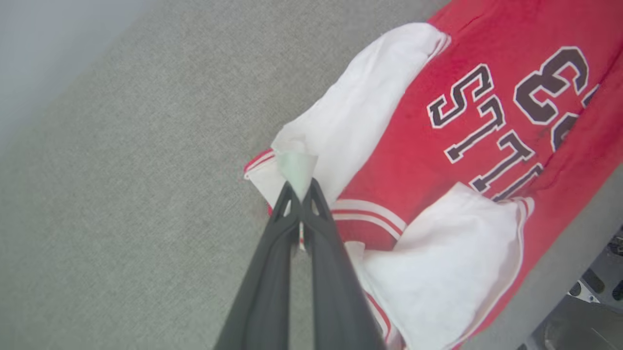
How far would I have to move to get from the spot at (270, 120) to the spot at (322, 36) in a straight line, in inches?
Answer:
3.7
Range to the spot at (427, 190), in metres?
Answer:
0.198
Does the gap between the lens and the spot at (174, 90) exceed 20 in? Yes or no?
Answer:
no
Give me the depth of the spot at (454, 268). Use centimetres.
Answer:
17.5
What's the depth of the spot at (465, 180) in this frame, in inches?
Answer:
7.8
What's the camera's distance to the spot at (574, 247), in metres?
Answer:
0.203
